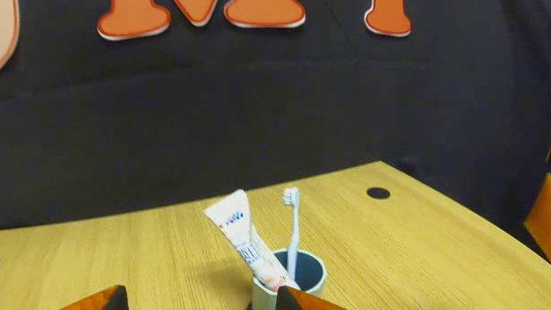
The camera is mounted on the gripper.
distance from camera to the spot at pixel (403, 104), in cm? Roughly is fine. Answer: Around 77 centimeters.
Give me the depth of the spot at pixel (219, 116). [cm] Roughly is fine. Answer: I'd say 56 centimeters.
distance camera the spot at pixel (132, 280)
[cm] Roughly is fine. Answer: 42 centimeters from the camera.
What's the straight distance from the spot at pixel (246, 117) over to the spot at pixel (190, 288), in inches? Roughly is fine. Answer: About 15 inches, straight-line.
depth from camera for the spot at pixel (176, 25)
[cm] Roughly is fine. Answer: I'd estimate 44 centimeters.
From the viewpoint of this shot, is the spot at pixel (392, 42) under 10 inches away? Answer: No
